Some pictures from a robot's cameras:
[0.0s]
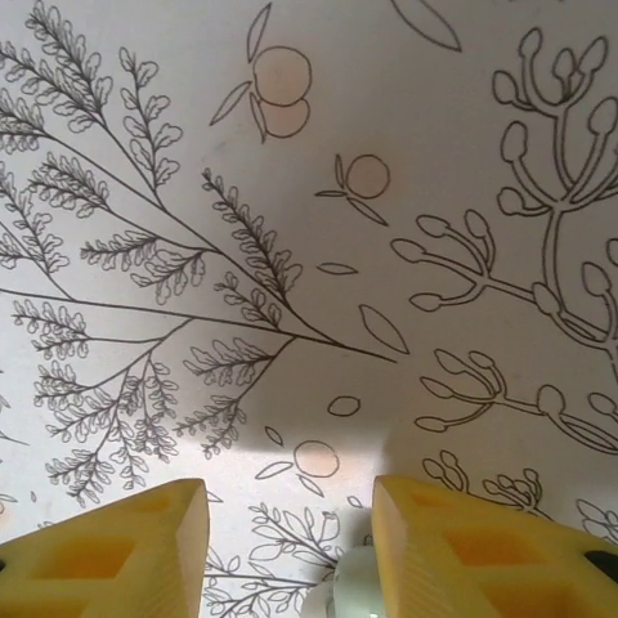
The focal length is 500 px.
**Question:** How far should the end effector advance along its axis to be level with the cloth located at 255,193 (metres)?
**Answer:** approximately 0.016 metres

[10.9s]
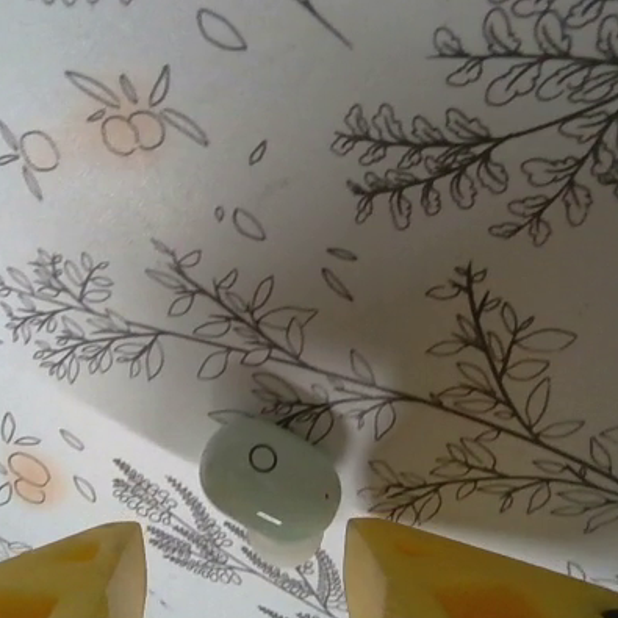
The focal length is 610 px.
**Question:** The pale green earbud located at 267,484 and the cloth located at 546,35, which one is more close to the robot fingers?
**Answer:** the pale green earbud

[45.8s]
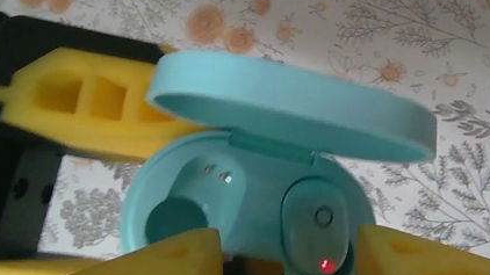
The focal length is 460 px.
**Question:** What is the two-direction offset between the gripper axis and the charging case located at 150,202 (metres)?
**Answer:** left 0.030 metres and up 0.006 metres

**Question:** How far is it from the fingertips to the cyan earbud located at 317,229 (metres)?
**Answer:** approximately 0.011 metres

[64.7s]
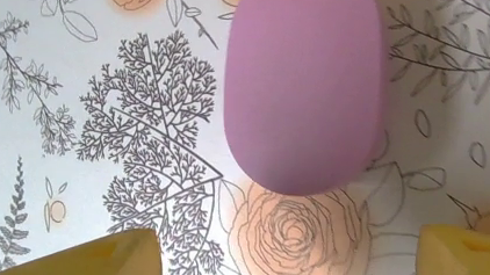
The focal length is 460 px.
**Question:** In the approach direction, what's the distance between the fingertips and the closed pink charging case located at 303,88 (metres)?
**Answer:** approximately 0.029 metres

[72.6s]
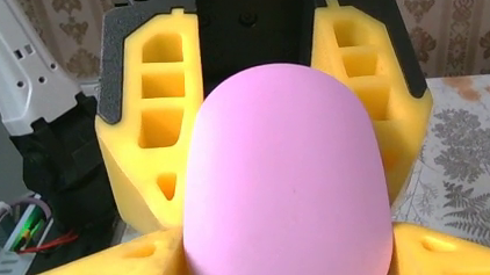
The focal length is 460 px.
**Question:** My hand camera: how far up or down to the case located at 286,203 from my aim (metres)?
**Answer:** up 0.017 metres

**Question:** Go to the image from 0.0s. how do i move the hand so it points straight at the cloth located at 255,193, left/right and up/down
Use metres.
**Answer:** left 0.006 metres and up 0.053 metres

